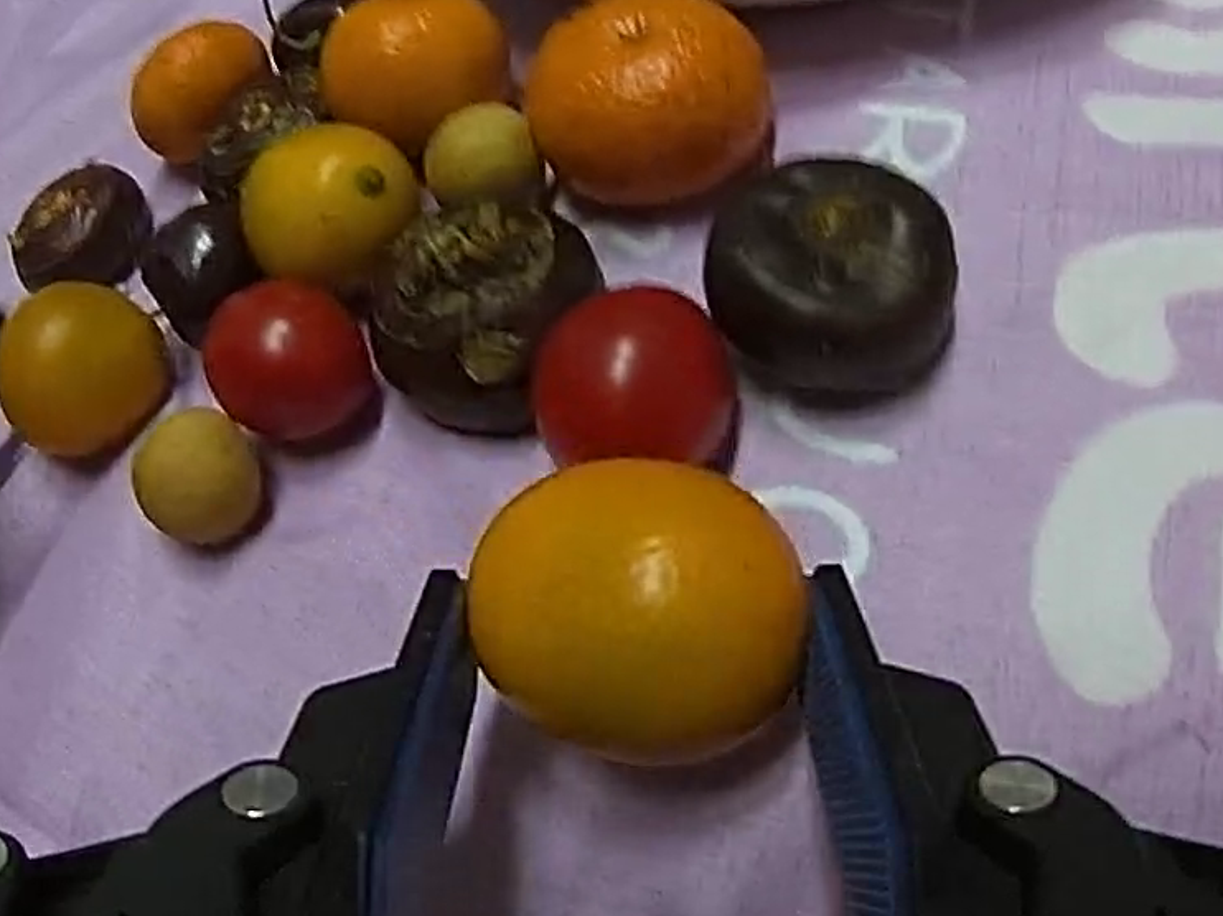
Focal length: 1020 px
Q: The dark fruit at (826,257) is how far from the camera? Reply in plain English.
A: The dark fruit at (826,257) sits about 5.9 inches away.
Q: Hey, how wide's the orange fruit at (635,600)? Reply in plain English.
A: About 1.4 inches, judging by the image.
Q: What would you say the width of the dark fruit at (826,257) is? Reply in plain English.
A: Best guess: 1.5 inches.
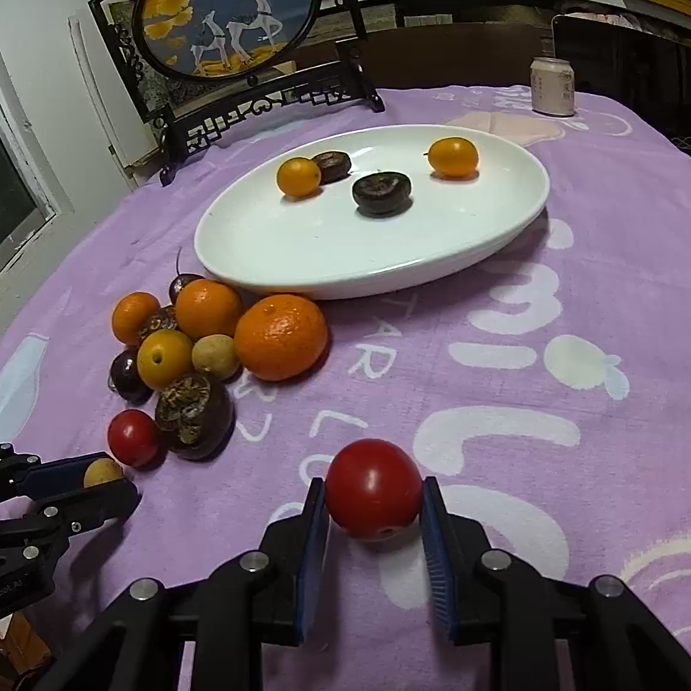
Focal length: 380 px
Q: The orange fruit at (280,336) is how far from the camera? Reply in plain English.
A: The orange fruit at (280,336) sits about 6.4 inches away.
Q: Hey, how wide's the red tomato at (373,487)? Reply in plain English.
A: About 1.1 inches, judging by the image.
